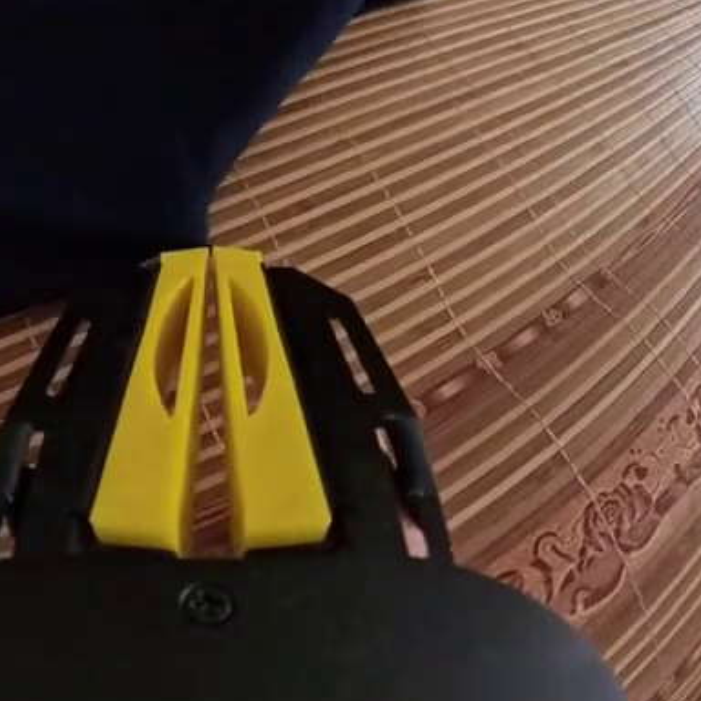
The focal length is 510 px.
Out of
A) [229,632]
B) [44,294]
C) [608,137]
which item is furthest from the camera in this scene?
[608,137]

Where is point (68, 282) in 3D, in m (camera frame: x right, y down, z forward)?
(-0.133, -0.028, 0.219)

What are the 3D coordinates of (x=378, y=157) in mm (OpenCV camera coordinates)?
(19, -110, 287)

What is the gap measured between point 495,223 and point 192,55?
21.0cm

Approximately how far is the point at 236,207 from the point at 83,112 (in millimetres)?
104

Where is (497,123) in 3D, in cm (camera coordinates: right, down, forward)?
(10.4, -14.3, 32.0)

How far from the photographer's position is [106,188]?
226 millimetres

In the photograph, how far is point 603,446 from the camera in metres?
0.262

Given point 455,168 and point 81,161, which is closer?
point 81,161

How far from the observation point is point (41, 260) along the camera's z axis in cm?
21.8

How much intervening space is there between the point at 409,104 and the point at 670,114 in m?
0.262

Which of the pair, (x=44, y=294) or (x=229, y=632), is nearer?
(x=229, y=632)

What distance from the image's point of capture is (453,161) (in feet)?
0.990

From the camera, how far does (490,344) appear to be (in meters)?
0.281

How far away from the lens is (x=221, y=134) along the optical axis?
25.1 centimetres

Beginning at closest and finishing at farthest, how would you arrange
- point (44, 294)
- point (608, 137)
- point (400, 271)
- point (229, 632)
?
point (229, 632), point (44, 294), point (400, 271), point (608, 137)

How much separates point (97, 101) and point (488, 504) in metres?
0.292

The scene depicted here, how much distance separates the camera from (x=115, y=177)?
228 mm

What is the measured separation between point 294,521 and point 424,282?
0.223 m

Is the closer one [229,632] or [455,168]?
[229,632]

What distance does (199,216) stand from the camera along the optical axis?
0.237 m

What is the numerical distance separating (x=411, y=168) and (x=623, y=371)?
0.554ft

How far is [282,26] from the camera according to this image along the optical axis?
27.8cm
